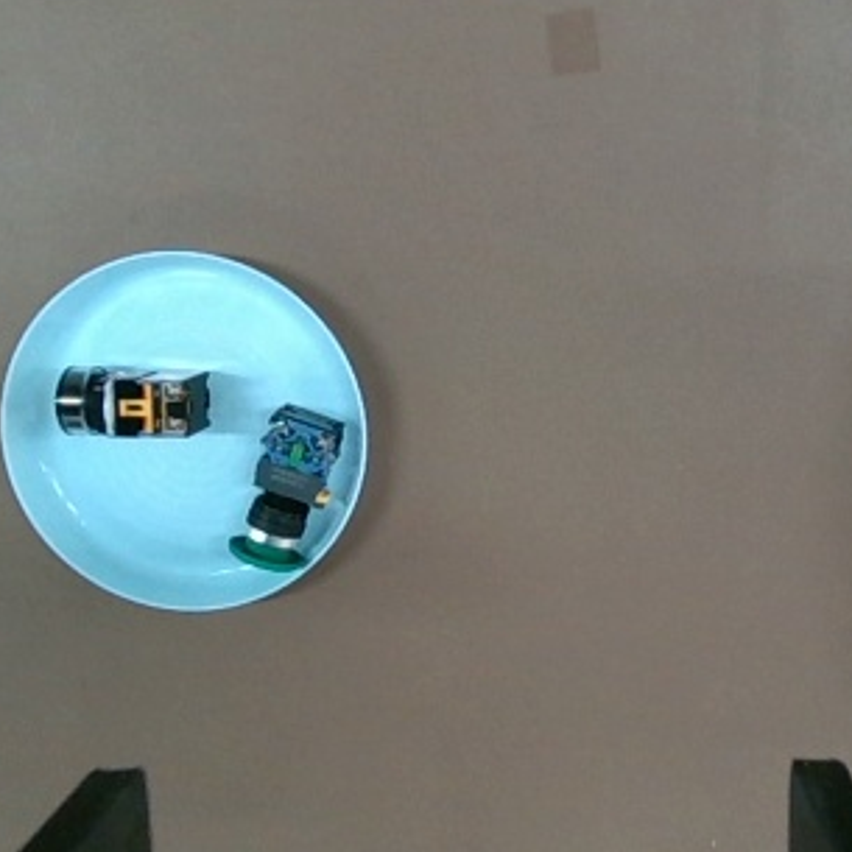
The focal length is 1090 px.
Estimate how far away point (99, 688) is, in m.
0.583
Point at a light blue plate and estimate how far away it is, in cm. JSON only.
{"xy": [141, 515], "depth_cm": 56.4}
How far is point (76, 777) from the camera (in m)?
0.591
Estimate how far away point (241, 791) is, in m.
0.591
